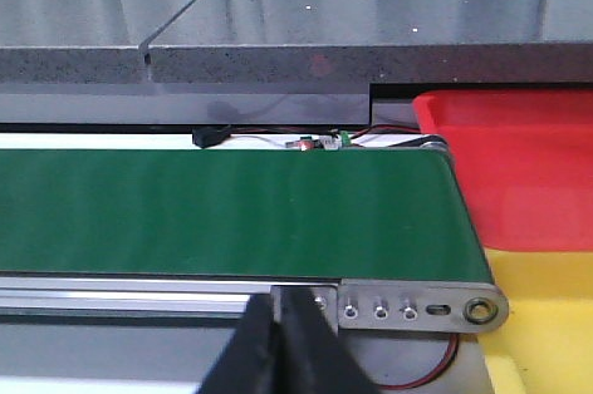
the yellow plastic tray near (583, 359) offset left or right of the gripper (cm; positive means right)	16.6
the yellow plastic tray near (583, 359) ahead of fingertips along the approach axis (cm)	18.8
